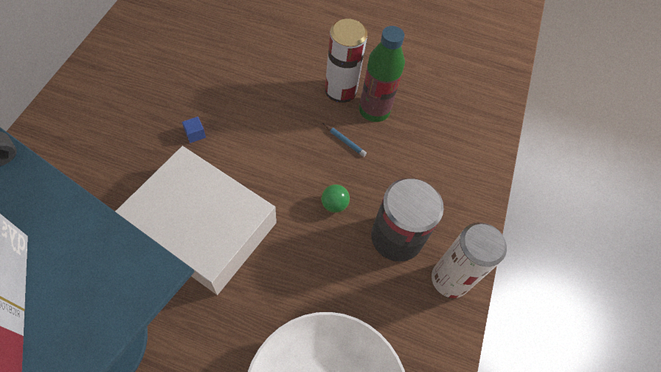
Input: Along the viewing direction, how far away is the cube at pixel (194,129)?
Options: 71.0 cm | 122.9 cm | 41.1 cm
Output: 71.0 cm
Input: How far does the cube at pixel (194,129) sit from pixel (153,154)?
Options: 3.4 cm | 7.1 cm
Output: 7.1 cm
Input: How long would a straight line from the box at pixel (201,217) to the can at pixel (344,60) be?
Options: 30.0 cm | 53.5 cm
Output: 30.0 cm
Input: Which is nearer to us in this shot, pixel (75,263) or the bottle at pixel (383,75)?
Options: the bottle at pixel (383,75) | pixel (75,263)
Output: pixel (75,263)
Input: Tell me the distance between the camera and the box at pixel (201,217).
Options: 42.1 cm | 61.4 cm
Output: 61.4 cm
